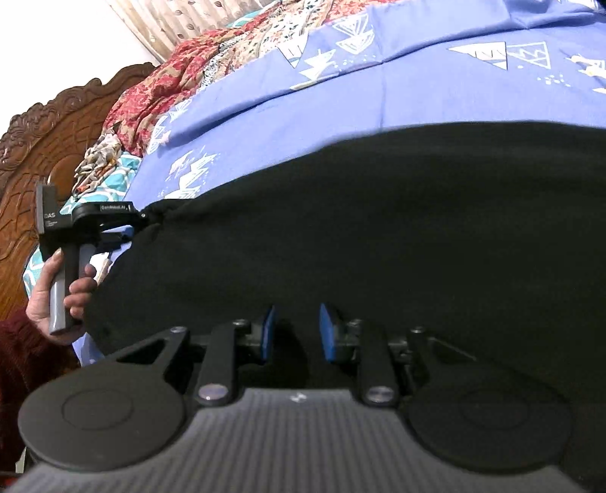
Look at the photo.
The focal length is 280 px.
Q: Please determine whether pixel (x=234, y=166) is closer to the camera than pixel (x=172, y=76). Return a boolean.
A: True
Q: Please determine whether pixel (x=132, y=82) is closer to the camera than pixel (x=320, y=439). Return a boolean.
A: False
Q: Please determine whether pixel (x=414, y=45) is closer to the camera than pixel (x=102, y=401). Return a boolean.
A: False
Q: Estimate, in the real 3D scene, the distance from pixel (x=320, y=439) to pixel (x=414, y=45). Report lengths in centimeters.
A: 43.3 cm
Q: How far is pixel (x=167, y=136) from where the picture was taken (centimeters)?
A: 65.7 cm
